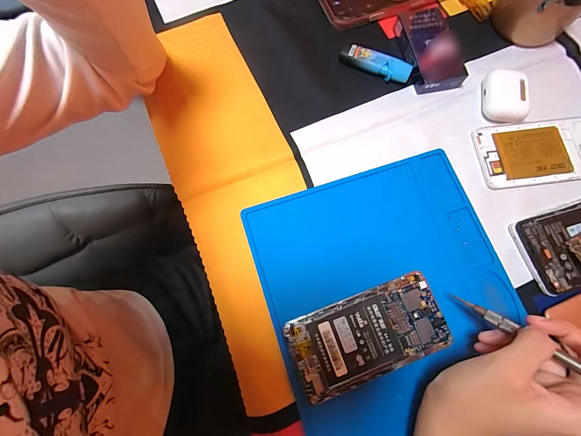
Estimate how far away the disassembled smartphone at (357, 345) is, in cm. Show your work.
Edges: (296, 367), (439, 307)
Real span across the line of sight: about 14.2 cm
Span in the image = sqrt((439 - 296)^2 + (367 - 307)^2) = 155 px
Focal length: about 270 px
Distance from the camera = focal length * real span / span in the image = 270 * 14.2 / 155 = 24.7 cm
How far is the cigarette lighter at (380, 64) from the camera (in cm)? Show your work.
Edges: (341, 51), (410, 76)
Real span across the line of sight: about 8.5 cm
Span in the image = sqrt((410 - 341)^2 + (76 - 51)^2) = 73 px
Distance from the camera = focal length * real span / span in the image = 270 * 8.5 / 73 = 31.4 cm
